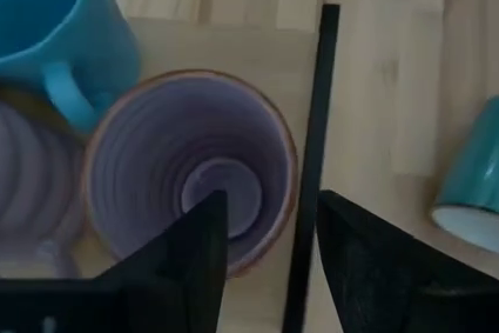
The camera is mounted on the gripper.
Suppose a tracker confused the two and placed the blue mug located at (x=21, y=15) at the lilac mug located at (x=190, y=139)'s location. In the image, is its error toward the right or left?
right
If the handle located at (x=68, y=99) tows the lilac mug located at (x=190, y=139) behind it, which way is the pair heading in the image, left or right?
left
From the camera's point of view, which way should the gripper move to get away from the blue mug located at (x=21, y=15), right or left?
right
